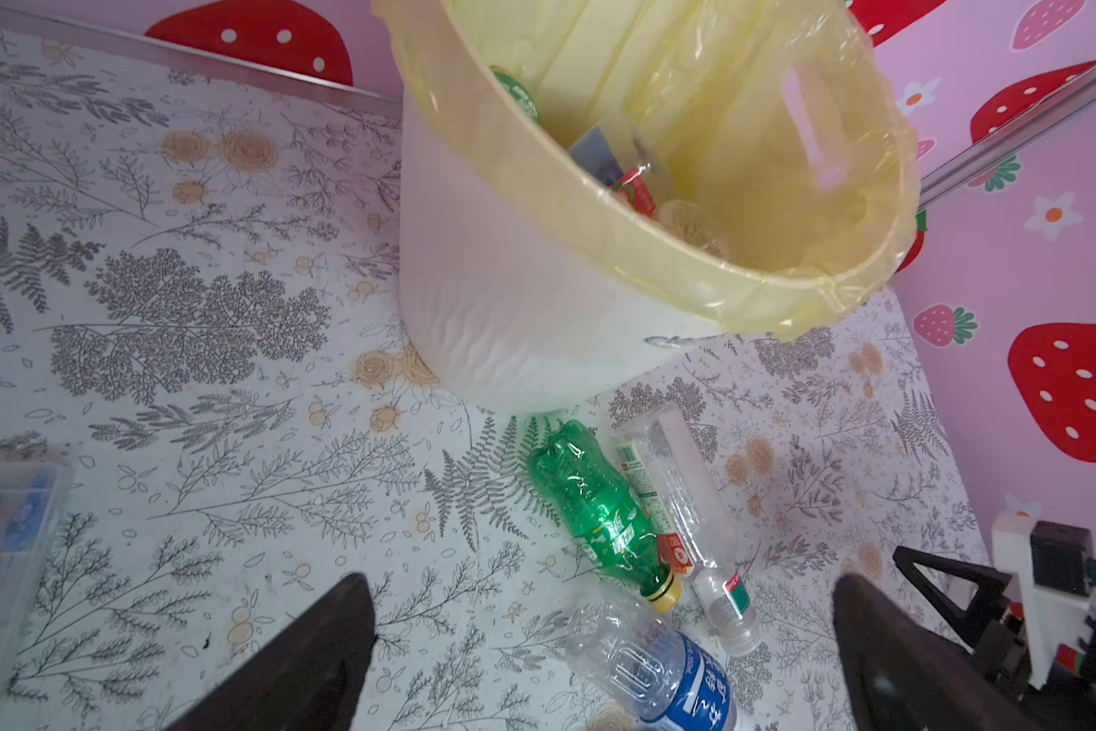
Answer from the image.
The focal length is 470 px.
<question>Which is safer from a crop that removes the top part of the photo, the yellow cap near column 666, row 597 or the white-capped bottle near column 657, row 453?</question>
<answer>the yellow cap</answer>
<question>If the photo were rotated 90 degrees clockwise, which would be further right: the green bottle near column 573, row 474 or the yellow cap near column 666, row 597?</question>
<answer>the green bottle</answer>
